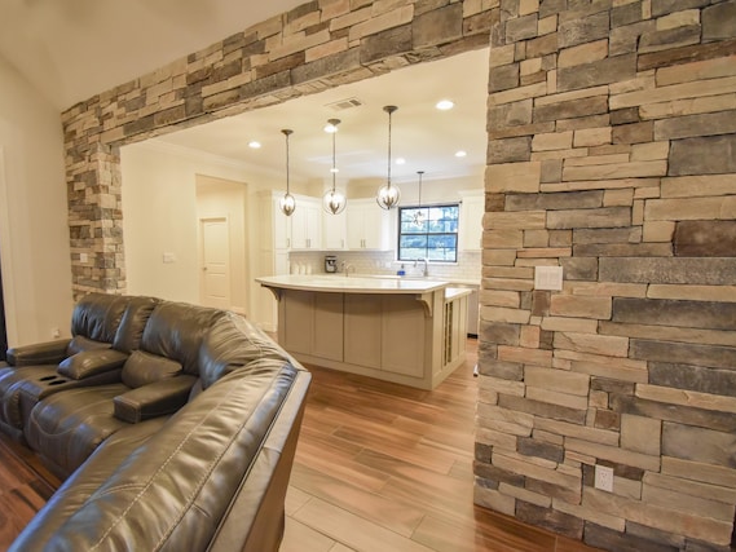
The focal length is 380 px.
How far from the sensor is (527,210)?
1815mm

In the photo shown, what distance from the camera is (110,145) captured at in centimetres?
380

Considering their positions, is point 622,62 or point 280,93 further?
point 280,93

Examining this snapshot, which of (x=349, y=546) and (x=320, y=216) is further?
(x=320, y=216)

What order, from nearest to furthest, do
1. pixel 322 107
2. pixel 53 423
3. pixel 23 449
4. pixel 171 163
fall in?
1. pixel 53 423
2. pixel 23 449
3. pixel 322 107
4. pixel 171 163

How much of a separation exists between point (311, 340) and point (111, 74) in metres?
3.24

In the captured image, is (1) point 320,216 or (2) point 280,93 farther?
(1) point 320,216

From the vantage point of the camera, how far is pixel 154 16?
2693 mm

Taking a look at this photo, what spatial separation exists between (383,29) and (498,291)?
1.59 m

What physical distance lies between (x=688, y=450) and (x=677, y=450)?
0.12 feet

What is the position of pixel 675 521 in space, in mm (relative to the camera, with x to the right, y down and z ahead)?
(1284, 1029, 1644)

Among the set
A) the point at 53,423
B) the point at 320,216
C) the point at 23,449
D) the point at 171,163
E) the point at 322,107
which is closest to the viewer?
the point at 53,423

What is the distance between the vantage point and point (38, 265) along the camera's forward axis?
4021mm

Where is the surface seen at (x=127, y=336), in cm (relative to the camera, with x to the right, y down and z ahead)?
(-170, 43, 257)

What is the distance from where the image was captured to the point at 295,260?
676cm

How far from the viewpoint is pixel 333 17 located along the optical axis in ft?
7.47

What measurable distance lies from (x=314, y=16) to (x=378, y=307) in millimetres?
2451

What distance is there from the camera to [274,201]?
5.93 meters

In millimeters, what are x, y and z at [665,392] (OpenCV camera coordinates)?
(1224, 481, 1620)

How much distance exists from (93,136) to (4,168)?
99 cm

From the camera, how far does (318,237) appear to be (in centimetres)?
691

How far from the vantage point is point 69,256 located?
168 inches

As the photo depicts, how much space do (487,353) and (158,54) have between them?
11.1 feet
